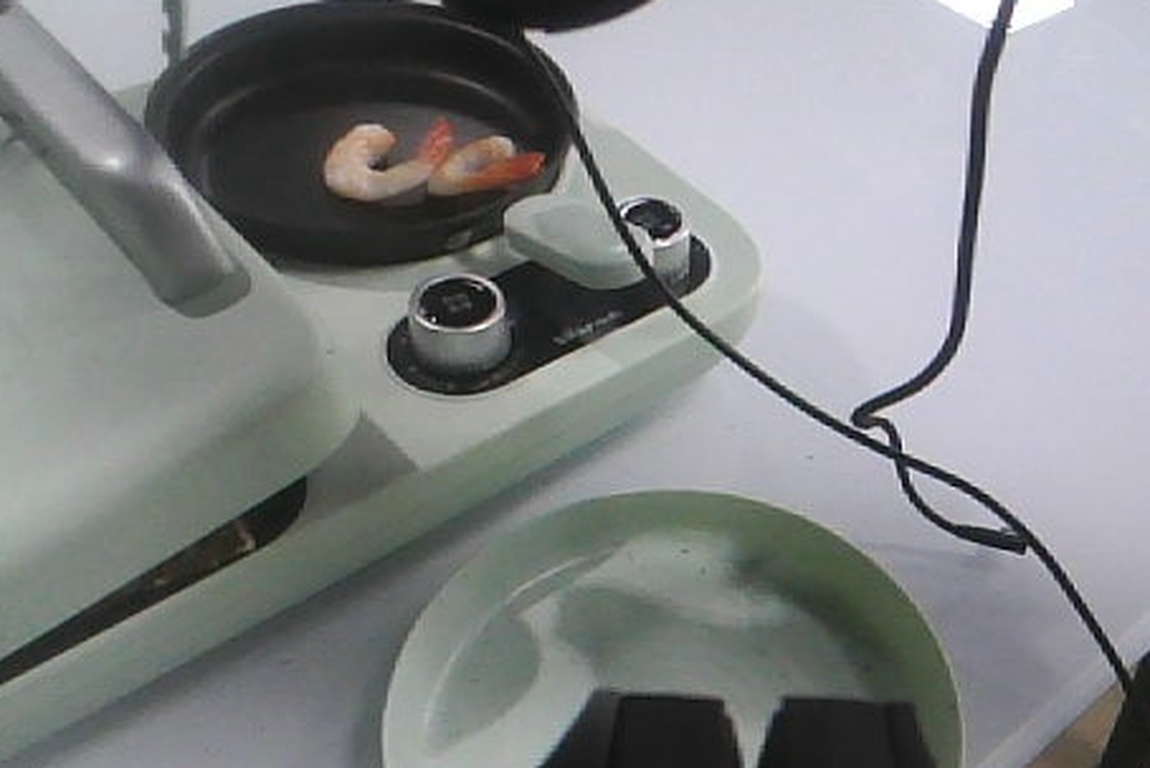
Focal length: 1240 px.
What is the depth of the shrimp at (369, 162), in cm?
48.0
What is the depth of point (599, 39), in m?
0.700
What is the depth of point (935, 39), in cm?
73.5
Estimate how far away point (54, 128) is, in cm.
35.3
